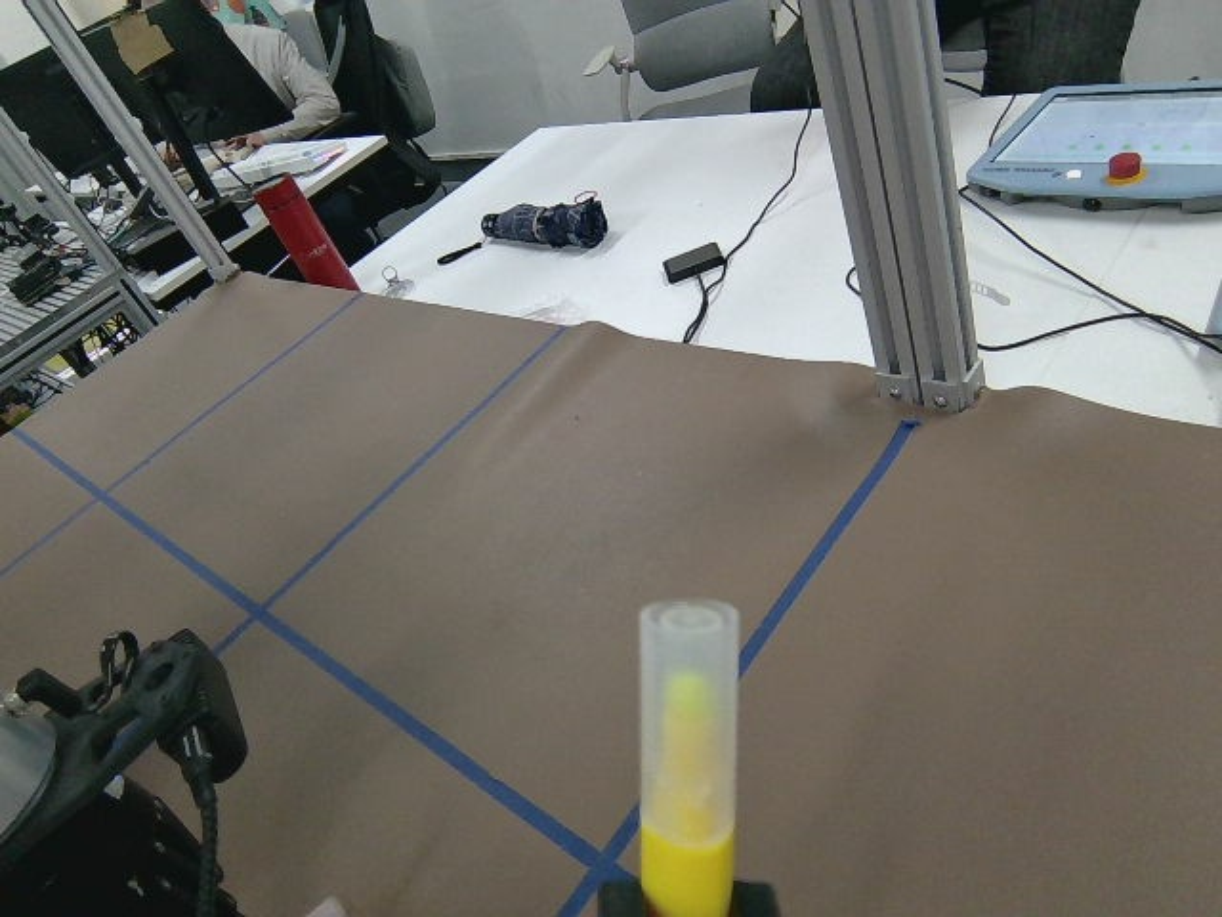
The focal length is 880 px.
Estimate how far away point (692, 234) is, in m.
1.197
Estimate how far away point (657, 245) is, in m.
1.203
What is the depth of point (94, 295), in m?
1.844
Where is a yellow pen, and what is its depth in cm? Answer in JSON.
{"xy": [690, 639], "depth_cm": 14.0}
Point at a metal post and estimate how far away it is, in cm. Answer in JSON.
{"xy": [875, 58], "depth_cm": 47.1}
